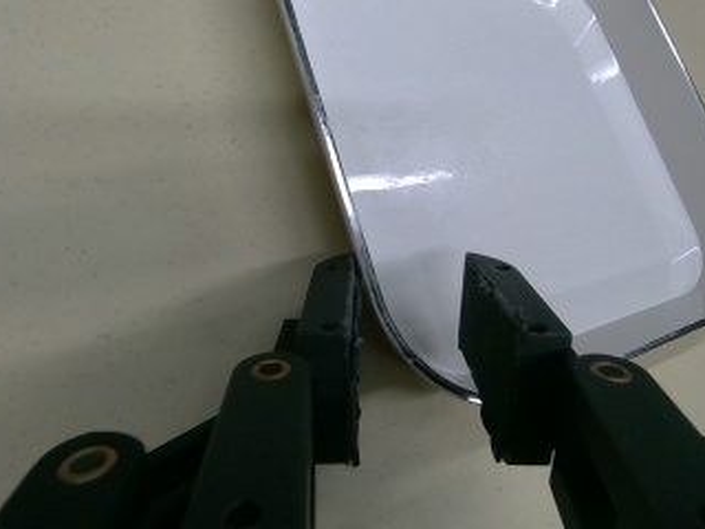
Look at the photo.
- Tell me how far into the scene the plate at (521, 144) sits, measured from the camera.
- 16 cm
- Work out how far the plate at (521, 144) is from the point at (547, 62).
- 4 cm
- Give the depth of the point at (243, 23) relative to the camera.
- 13 cm
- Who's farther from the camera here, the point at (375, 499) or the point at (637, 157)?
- the point at (637, 157)
